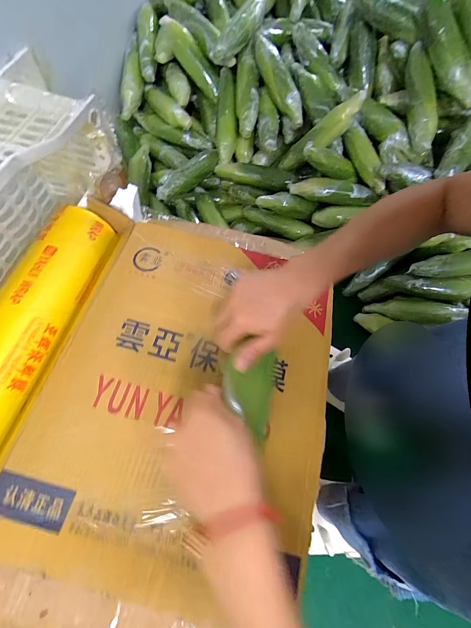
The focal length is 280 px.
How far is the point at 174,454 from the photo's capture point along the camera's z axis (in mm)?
236

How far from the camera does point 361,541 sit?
0.34 meters

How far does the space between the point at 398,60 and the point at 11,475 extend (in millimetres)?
1006

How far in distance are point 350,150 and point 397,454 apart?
69.5 centimetres

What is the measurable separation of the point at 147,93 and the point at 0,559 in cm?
99.1

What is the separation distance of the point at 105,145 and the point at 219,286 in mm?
250

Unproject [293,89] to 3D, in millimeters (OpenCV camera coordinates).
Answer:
(139, -540, 664)

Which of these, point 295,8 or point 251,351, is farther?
point 295,8

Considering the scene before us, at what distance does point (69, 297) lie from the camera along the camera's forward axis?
411 millimetres

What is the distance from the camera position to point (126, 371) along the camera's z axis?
34.6 centimetres

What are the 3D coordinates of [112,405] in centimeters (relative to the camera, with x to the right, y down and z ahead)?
(-14.2, 10.5, 32.8)

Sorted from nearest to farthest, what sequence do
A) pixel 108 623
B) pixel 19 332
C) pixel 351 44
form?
pixel 108 623
pixel 19 332
pixel 351 44

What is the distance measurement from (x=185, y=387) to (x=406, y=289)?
2.064 feet

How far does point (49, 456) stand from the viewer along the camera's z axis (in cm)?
30.4

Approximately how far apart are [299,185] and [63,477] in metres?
0.71

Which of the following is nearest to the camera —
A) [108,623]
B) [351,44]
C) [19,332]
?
[108,623]

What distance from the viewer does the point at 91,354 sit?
351 millimetres

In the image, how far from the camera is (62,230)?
0.42 meters

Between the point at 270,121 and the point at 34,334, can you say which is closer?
the point at 34,334

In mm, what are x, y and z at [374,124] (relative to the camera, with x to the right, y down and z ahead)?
(331, -450, 659)

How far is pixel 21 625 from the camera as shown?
10.08 inches

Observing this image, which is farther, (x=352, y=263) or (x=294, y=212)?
(x=294, y=212)

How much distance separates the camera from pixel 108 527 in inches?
11.09
